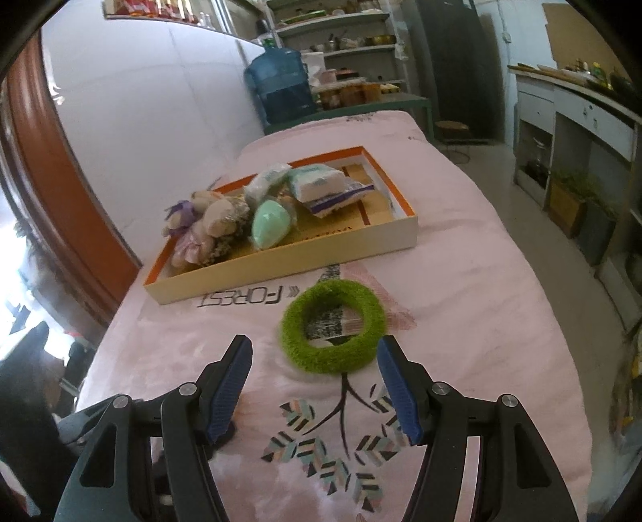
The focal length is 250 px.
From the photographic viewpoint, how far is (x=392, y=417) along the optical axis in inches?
4.91

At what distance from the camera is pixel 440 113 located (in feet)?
5.016

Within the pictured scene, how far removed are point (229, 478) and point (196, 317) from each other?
159 mm

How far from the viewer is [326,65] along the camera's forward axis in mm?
1623

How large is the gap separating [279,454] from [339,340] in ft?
0.295

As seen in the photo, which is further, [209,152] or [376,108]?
[376,108]

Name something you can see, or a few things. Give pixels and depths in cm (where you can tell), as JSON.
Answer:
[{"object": "shallow orange-rimmed box", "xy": [281, 261], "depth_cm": 22.2}, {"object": "blue water jug", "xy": [281, 86]}, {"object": "teddy bear", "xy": [201, 233], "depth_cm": 25.8}, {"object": "white wall", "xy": [153, 121], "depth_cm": 37.9}, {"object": "mint sponge egg", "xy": [271, 223], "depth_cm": 24.5}]

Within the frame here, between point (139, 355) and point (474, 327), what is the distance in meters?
0.313

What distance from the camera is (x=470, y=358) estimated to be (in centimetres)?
13.4

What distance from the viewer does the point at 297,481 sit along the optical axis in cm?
10.8

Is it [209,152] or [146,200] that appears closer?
[146,200]

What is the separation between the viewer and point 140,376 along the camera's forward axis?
0.186m

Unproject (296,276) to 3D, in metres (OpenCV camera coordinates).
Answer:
(-0.019, 0.002, 0.232)

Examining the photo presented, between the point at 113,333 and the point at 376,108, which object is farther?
the point at 376,108

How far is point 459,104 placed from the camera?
1.444m

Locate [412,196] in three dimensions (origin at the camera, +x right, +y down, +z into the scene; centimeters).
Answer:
(11.8, -9.7, 28.0)

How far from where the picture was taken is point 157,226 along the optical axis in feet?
1.347

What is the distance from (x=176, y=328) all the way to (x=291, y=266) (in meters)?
0.136
